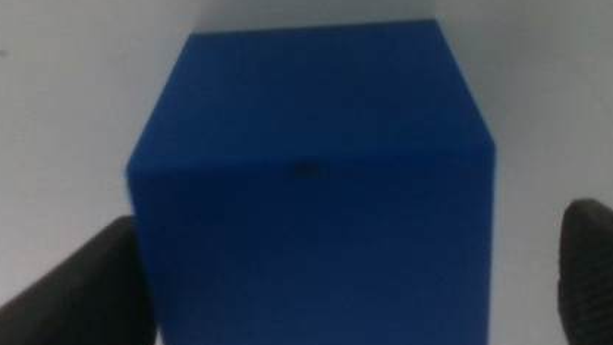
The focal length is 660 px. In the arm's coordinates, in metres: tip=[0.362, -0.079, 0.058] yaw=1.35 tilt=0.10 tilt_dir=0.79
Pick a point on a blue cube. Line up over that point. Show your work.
Blue cube: pixel (311, 179)
Where the gripper would land: (362, 263)
Error right in the image ≈ -0.008 m
Error up in the image ≈ 0.027 m
Image right, in the arm's axes = (cos(yaw), sin(yaw)) = (cos(1.35), sin(1.35)) = (0.219, 0.976)
Image up, in the arm's axes = (-sin(yaw), cos(yaw)) = (-0.976, 0.219)
Move = error right × image right + error up × image up = -0.008 × (0.219, 0.976) + 0.027 × (-0.976, 0.219) = (-0.028, -0.002) m
Target = tip + move = (0.362, -0.079) + (-0.028, -0.002) = (0.334, -0.081) m
Length of the move = √((-0.028)² + (-0.002)²) = 0.028 m
Already lined up (within 0.02 m)? 0.028 ≥ 0.02, so no
